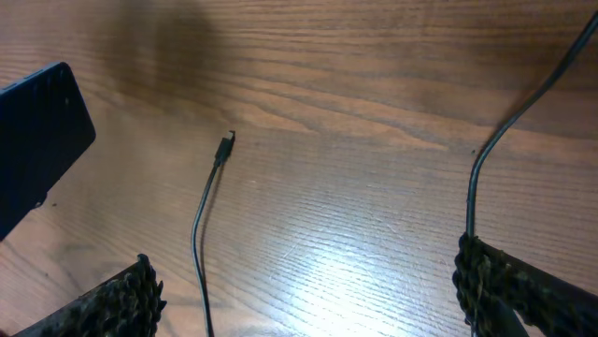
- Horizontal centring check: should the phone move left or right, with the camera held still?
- right
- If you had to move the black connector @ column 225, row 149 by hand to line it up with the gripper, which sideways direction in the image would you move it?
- right
